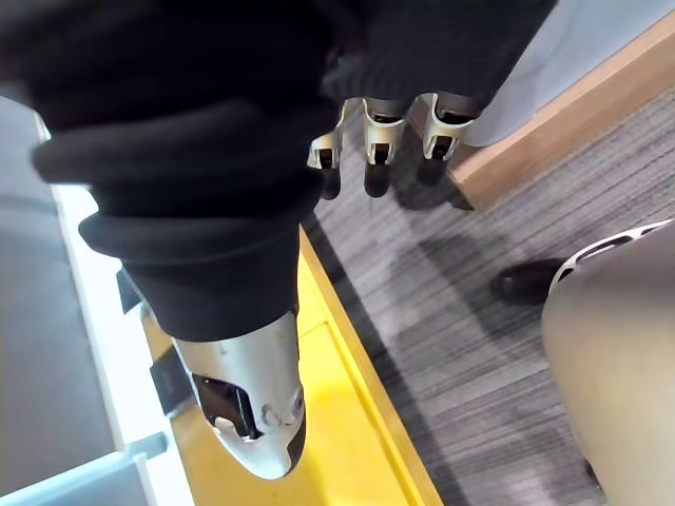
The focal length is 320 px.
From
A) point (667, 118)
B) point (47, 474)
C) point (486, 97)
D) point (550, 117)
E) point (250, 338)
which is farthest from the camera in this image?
point (47, 474)

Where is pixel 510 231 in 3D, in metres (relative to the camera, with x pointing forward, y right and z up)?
(0.557, 0.317, 0.057)

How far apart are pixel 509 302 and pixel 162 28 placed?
61.8cm

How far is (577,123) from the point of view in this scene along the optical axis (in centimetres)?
44.4

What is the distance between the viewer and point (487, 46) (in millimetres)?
67

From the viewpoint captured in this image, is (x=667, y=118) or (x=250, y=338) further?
(x=667, y=118)

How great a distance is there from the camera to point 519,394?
0.539 meters

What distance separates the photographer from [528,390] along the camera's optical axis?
533mm

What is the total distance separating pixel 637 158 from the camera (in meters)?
0.473

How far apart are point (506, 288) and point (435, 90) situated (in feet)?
1.813

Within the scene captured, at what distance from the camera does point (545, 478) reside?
514mm

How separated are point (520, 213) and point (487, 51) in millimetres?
567

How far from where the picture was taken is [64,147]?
44 mm

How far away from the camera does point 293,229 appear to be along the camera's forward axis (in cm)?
6.0

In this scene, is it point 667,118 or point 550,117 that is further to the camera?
point 667,118

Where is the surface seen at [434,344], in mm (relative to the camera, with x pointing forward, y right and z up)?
(616, 202, -155)

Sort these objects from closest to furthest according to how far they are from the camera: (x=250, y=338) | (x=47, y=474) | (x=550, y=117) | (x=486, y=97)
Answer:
(x=250, y=338), (x=486, y=97), (x=550, y=117), (x=47, y=474)

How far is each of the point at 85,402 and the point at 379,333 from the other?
2.631ft

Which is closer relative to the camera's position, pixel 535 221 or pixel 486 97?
pixel 486 97

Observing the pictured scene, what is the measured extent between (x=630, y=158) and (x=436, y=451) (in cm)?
59.0

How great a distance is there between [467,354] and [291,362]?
1.944ft

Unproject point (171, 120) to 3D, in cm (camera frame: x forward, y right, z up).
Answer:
(4.3, -2.1, 1.9)

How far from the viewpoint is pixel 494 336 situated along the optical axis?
563mm
